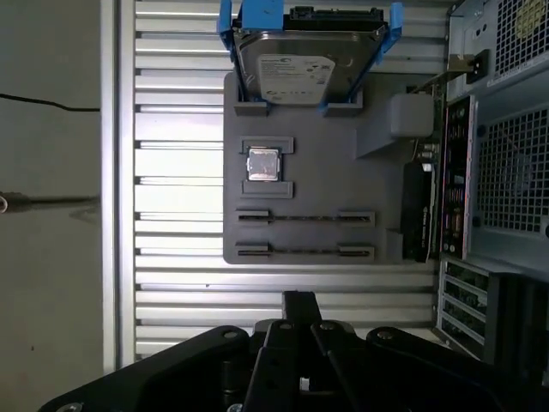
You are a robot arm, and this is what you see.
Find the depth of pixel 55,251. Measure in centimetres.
around 118.4cm
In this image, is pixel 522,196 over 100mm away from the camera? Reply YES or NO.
YES
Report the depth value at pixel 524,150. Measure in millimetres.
around 251mm
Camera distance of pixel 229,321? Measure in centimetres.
around 38.1cm
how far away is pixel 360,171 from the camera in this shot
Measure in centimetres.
around 36.7cm
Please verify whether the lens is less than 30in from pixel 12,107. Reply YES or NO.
NO
